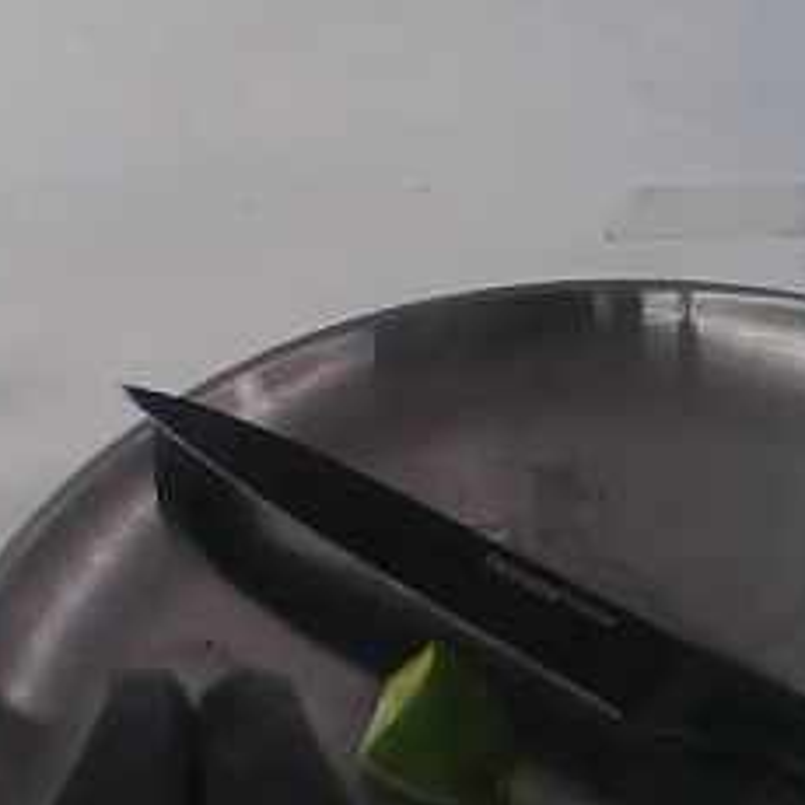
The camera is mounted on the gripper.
Operator: Could you tell me whether the green vegetable near (439,740) would fit into a gap 1 cm wide?
Robot: no
Operator: Depth reading at the green vegetable near (439,740), in centimeters?
Robot: 26.9 cm
